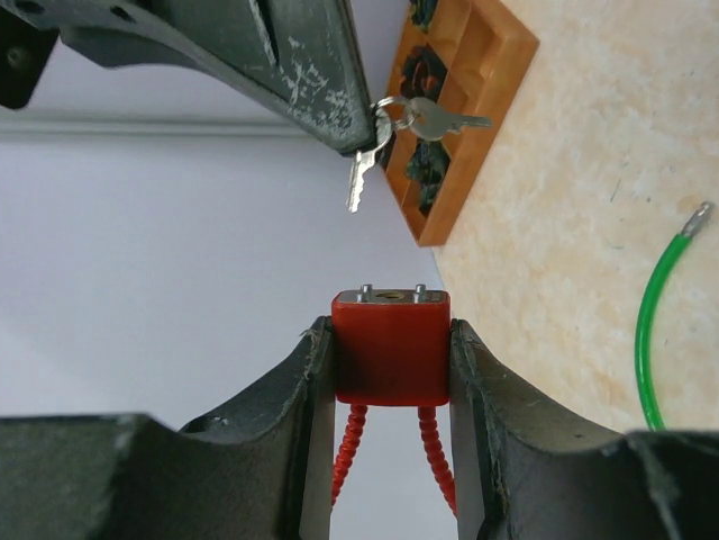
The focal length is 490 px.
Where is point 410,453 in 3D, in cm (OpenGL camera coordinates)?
(7.5, -26.5, -69.7)

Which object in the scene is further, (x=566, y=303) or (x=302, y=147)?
(x=302, y=147)

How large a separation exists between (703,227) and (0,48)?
1.518 feet

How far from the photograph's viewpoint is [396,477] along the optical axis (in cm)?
67.8

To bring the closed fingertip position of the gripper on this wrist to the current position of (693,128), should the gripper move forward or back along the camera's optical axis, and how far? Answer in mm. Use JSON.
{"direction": "forward", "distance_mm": 232}

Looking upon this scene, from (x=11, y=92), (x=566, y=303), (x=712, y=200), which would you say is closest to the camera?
(x=11, y=92)

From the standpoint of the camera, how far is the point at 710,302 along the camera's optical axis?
38.0 cm

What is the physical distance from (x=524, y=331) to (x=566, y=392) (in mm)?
97

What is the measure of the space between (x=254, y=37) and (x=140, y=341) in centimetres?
62.8

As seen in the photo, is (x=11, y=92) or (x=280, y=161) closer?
(x=11, y=92)

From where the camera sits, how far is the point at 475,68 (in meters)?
0.639

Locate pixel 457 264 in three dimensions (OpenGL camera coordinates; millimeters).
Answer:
(158, 8, -766)

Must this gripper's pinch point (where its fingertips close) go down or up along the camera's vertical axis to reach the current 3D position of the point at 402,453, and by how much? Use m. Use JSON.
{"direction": "down", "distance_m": 0.245}

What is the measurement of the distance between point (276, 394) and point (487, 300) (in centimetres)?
63.8

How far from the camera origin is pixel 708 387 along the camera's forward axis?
0.387m

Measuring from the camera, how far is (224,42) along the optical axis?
0.147 m

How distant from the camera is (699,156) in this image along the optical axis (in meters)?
0.379

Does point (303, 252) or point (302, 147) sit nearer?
point (303, 252)

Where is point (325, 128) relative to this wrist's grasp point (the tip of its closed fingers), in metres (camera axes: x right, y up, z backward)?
(-0.021, 0.060, 0.008)

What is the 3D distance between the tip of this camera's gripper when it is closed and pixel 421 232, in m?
0.625

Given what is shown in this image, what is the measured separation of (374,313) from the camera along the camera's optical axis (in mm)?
131

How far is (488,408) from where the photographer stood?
0.081m

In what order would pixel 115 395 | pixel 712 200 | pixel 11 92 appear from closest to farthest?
1. pixel 11 92
2. pixel 712 200
3. pixel 115 395

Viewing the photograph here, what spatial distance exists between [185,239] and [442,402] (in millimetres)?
709

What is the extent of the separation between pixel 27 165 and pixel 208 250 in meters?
0.302

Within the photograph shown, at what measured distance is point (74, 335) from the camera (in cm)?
67.4

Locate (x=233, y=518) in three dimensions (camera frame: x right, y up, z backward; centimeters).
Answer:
(-1.4, -2.8, -5.6)
